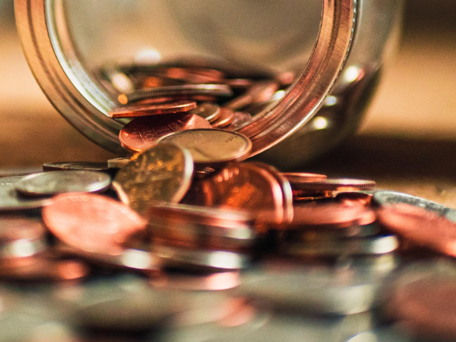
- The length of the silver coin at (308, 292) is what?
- Estimated 23 mm.
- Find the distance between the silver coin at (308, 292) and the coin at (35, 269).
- Around 48 mm.
